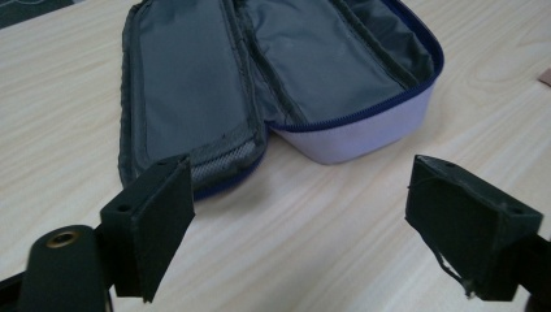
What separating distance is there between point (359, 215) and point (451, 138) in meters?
0.101

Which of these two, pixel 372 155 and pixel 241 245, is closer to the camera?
pixel 241 245

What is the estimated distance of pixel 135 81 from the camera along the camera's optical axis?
0.240 metres

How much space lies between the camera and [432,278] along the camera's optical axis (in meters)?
0.158

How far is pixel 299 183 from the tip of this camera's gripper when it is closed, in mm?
81

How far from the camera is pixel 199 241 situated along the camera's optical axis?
17.4 cm

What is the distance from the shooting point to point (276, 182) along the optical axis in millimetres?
194

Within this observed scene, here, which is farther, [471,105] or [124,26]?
[124,26]

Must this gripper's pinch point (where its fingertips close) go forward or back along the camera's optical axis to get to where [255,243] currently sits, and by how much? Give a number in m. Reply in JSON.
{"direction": "forward", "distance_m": 0.057}

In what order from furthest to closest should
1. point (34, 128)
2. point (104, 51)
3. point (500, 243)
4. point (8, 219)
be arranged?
point (104, 51), point (34, 128), point (8, 219), point (500, 243)

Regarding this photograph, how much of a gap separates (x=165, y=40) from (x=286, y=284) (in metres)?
0.244

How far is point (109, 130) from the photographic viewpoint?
0.225m

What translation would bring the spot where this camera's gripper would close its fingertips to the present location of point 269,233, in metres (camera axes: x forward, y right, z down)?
(0.061, -0.013, 0.040)

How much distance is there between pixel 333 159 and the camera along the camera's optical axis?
0.193m

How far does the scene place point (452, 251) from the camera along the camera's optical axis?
7.9cm

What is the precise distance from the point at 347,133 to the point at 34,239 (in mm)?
208

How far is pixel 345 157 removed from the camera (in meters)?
0.194

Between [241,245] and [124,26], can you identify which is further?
[124,26]

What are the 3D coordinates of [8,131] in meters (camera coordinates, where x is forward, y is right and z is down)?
(0.225, -0.215, -0.020)

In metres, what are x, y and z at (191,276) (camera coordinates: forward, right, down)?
(0.163, -0.049, 0.069)

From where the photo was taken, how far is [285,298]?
0.153 m

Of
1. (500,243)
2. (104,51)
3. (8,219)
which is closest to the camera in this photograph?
(500,243)

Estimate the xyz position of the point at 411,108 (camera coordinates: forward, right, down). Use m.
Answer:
(0.177, 0.086, -0.030)

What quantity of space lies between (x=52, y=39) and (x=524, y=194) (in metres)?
0.435

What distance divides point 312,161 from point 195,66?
133mm

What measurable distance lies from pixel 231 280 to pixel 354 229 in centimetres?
7.9

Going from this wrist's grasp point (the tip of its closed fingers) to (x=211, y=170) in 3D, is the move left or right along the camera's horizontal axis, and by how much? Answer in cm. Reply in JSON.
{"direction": "left", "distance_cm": 4.9}
